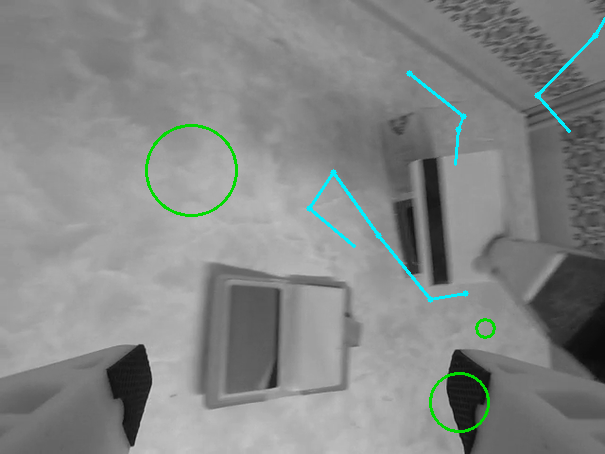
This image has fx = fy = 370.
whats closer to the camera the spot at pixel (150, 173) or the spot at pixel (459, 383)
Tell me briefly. That's the spot at pixel (459, 383).
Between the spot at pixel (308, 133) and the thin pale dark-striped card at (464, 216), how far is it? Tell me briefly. About 20.6 cm.
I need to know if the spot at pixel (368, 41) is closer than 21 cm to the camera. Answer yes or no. no
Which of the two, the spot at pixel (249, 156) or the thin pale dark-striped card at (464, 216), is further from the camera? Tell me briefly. Farther: the spot at pixel (249, 156)
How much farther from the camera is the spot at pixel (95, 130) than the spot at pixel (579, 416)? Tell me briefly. Something like 20.5 cm.
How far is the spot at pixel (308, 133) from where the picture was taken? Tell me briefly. Around 39.9 cm.
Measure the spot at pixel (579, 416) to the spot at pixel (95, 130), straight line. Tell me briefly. roughly 30.9 cm
